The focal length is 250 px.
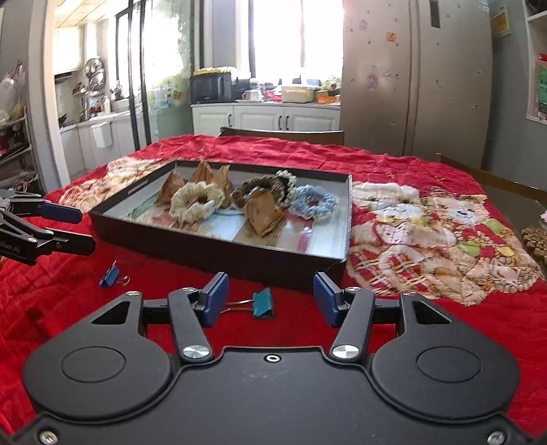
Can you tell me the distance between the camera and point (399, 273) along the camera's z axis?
0.764 ft

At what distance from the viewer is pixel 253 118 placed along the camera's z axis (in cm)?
193.8

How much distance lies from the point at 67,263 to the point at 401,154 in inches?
58.61

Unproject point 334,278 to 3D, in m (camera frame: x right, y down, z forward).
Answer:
(0.052, 0.052, 0.202)

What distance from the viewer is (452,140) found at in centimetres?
112.0

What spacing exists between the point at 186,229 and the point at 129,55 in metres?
1.932

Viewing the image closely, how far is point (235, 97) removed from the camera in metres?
1.997

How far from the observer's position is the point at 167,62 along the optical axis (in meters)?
1.854

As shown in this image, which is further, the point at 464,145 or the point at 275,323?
the point at 464,145

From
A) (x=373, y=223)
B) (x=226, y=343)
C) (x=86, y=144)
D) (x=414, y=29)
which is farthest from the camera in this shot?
(x=86, y=144)

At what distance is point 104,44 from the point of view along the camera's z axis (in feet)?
8.526

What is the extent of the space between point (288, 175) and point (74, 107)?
14.083 ft

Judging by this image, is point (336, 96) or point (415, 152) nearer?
point (415, 152)

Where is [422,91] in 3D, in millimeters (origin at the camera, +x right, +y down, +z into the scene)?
(815, -672, 1088)

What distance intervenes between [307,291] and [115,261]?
0.216m

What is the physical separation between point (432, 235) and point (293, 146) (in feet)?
1.438

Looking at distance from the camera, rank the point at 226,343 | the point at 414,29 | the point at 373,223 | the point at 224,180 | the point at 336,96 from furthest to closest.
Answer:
the point at 336,96 → the point at 414,29 → the point at 224,180 → the point at 373,223 → the point at 226,343

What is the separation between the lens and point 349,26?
3.529 feet

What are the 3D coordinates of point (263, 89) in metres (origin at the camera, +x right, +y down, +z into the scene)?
(-0.072, -1.091, 2.024)

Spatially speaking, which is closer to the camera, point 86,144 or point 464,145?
point 464,145

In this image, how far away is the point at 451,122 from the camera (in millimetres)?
1085

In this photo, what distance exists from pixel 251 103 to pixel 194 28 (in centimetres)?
114.9

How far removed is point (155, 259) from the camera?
0.848ft
